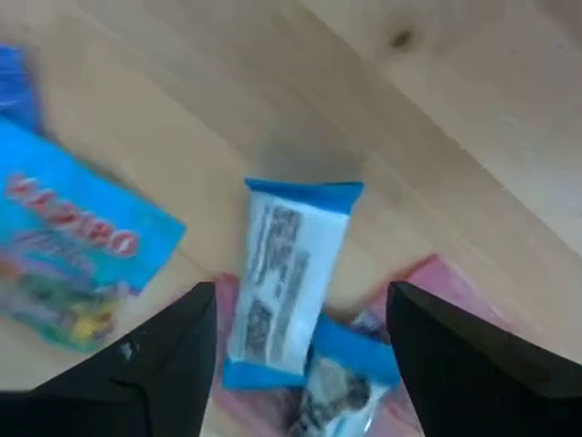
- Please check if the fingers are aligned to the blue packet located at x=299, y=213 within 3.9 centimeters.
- yes
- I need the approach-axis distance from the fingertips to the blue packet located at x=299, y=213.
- approximately 2.2 centimeters
